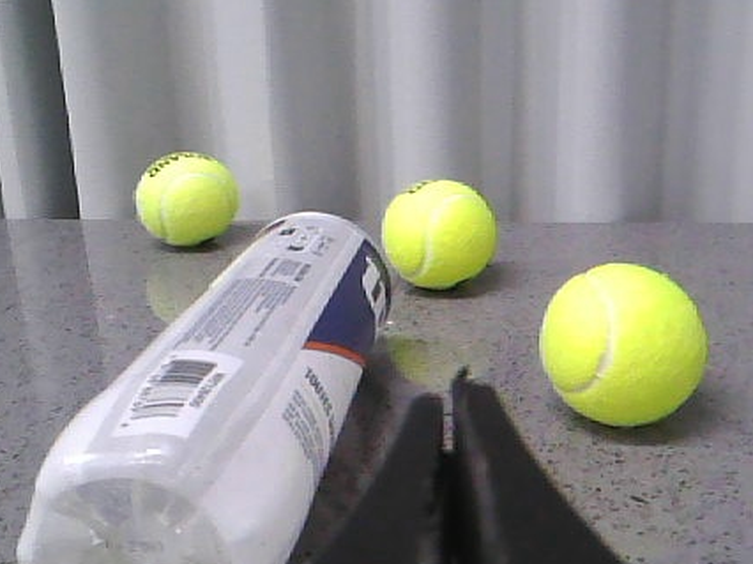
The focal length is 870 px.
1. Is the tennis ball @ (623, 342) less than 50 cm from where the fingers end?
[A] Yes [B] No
[A] Yes
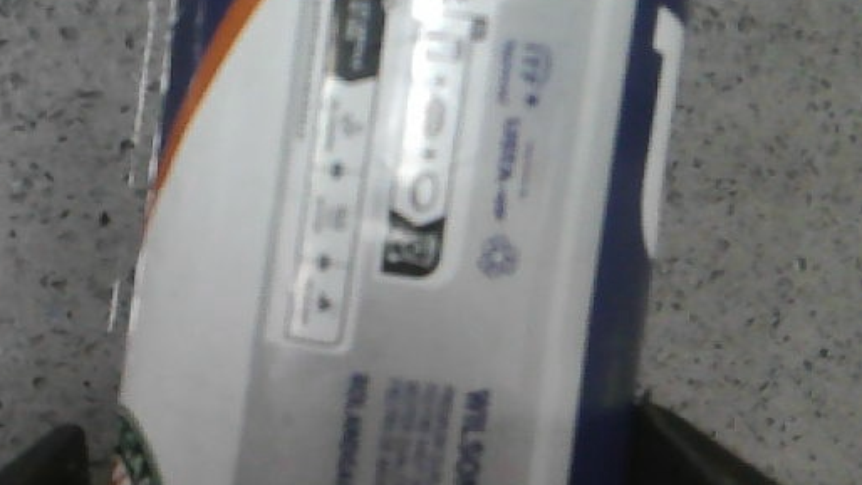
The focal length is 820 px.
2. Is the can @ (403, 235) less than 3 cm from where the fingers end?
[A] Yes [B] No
[B] No
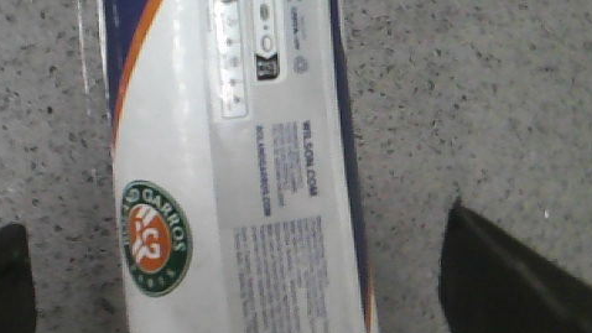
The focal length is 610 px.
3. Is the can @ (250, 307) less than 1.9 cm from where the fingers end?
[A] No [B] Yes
[A] No
